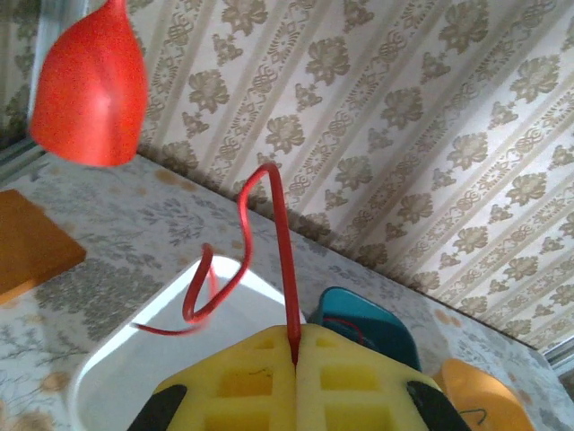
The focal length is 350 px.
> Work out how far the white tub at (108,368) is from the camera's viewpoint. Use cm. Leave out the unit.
33.7
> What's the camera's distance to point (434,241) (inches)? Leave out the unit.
27.4
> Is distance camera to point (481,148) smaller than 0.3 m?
No.
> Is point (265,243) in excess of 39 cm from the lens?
Yes.
